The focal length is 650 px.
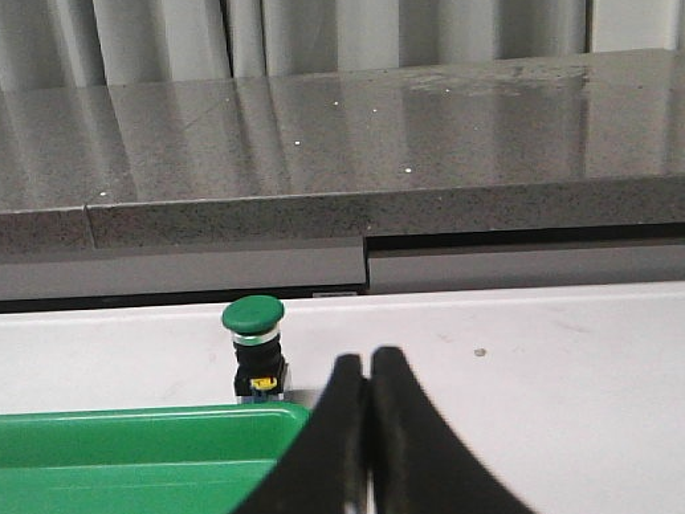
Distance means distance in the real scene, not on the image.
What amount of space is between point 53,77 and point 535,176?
3.211 feet

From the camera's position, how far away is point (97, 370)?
19.91 inches

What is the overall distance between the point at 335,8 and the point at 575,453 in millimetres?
913

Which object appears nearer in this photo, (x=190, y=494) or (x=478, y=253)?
(x=190, y=494)

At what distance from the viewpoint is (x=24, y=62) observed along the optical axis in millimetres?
1149

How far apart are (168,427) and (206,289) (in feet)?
0.651

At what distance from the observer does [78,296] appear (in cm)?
59.6

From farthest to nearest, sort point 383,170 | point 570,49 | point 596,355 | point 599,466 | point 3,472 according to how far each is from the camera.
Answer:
point 570,49, point 383,170, point 596,355, point 3,472, point 599,466

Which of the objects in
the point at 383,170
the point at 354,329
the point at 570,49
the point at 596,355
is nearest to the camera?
the point at 596,355

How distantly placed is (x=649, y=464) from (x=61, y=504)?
331 millimetres

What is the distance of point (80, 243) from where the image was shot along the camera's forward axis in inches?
21.94

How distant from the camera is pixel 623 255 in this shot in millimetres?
540

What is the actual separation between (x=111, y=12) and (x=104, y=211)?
694mm

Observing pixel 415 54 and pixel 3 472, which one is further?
pixel 415 54

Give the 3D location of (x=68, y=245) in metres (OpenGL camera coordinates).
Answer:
(-0.230, 0.010, -0.559)

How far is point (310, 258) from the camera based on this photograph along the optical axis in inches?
22.13

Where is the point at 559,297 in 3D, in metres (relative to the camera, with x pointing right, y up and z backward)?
(0.180, -0.033, -0.539)

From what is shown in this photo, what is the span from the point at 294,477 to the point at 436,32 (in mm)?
1145

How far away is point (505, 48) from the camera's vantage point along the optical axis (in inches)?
43.06

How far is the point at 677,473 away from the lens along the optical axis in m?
0.361

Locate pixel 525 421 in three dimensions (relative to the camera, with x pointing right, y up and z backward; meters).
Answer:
(0.113, -0.102, -0.408)

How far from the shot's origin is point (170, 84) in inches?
43.58

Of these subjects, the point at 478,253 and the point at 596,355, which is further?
the point at 478,253
